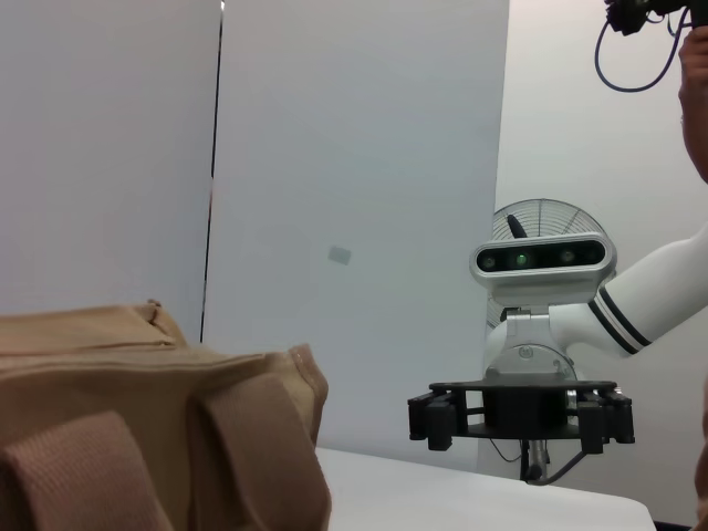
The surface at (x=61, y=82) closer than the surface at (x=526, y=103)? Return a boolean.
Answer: true
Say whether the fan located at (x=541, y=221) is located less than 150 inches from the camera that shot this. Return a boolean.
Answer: true
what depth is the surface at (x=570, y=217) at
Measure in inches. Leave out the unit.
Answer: 104.8
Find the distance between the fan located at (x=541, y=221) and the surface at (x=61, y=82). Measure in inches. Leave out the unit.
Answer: 88.7
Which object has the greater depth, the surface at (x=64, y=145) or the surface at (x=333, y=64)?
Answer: surface at (x=333, y=64)
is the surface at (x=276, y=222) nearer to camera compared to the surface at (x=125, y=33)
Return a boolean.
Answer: false
